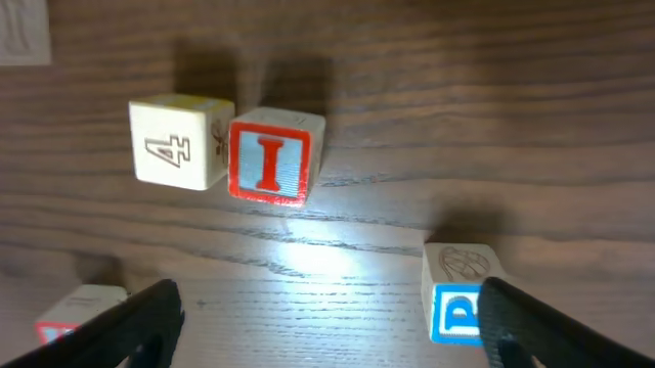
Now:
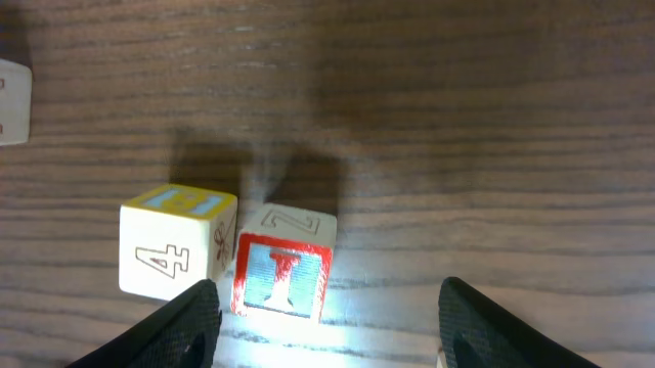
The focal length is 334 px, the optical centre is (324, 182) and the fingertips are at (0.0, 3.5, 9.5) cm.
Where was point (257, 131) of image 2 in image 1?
[247, 38]
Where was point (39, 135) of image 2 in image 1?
[59, 55]
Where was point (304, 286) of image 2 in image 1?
[290, 170]
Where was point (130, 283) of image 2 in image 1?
[145, 173]
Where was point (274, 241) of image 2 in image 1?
[261, 128]
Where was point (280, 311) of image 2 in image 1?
[270, 193]
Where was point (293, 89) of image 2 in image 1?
out of view
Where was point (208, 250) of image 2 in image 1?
[206, 141]
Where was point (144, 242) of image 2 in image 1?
[152, 136]
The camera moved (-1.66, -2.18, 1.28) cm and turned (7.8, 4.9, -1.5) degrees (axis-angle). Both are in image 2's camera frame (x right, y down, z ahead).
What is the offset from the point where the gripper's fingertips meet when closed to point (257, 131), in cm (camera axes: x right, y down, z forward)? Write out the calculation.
Match in image 1: (247, 38)
Lens distortion: small
Corrected for the turn = (247, 38) rotated by (-7.8, -4.9, 1.5) degrees = (224, 84)
Shift in y = 84 − 131 = -47 px
Pixels from centre = 84 − 182 = -98 px
Depth = (focal length × move down − pixels from centre × move ahead) / shift = (334 × (-2.18) − (-98) × 1.28) / (-47) = (-728.12 − (-125.44)) / (-47) = -602.68 / (-47) = 12.8 cm
Right of the camera = (x − centre x) × depth / focal length = (257 − 324) × 12.8 / 334 = -2.6 cm
Down from the camera = (y − centre y) × depth / focal length = (131 − 182) × 12.8 / 334 = -2.0 cm
From the fingertips = (right, down, depth) − fingertips = (-2.6, -2.0, 12.8) − (0.0, 3.5, 9.5) = (-2.6, -5.5, 3.3) cm
Is that point where the fingertips would close? no
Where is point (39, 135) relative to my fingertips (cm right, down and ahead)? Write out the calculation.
Match in image 1: (59, 55)
Lens distortion: small
Corrected for the turn = (59, 55) rotated by (-7.8, -4.9, 1.5) degrees = (26, 90)
Shift in y = 90 − 135 = -45 px
Pixels from centre = 90 − 182 = -92 px
Depth = (focal length × move down − pixels from centre × move ahead) / shift = (334 × (-2.18) − (-92) × 1.28) / (-45) = (-728.12 − (-117.76)) / (-45) = -610.36 / (-45) = 13.6 cm
Right of the camera ≈ -11.8 cm
Down from the camera ≈ -1.9 cm
From the fingertips = (right, down, depth) − fingertips = (-11.8, -1.9, 13.6) − (0.0, 3.5, 9.5) = (-11.8, -5.4, 4.1) cm
Is that point where the fingertips would close? no
